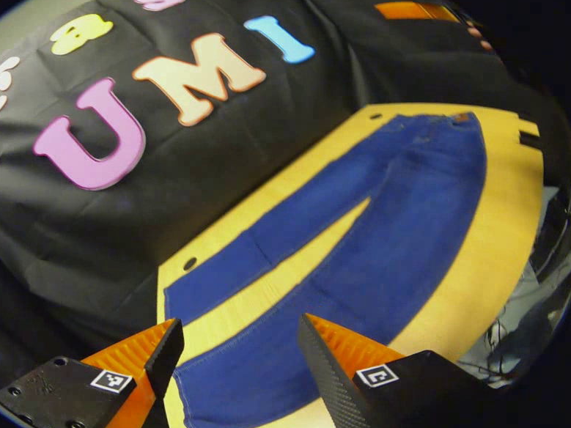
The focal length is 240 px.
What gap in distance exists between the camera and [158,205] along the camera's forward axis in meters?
0.60

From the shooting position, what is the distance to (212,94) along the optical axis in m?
0.58

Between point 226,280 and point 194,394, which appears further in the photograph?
point 226,280

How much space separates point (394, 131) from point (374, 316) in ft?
1.91

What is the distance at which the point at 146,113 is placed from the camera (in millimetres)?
494

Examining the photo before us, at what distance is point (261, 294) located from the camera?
40.1 centimetres

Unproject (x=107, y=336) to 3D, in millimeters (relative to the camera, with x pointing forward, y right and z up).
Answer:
(554, -617, -511)

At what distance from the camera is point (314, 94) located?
77.1 centimetres

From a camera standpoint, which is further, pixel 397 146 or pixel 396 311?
pixel 397 146

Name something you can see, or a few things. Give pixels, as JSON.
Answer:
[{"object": "waist", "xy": [442, 120]}, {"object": "cuffs", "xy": [186, 403]}, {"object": "pale wooden desk", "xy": [500, 234]}]

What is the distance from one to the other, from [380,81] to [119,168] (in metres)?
1.07

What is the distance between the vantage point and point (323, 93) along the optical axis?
2.611 ft

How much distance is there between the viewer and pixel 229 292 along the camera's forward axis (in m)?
0.44

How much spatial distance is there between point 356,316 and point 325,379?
224mm

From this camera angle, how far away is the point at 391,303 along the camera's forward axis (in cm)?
26.8

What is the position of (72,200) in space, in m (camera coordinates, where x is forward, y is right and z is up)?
(0.448, -0.579, 0.053)

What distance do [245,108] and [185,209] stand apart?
39.9cm

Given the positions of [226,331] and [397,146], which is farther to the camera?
[397,146]
